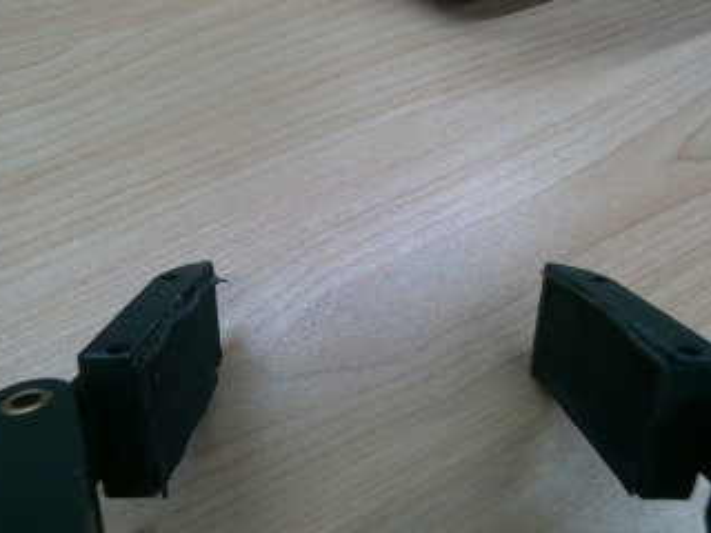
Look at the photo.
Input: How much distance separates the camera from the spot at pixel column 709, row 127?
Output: About 147 mm.
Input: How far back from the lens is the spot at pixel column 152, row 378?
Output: About 63 mm.
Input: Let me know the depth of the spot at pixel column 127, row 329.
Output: About 66 mm.
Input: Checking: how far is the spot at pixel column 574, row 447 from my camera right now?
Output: About 99 mm.
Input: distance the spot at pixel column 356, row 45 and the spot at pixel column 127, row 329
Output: About 128 mm.
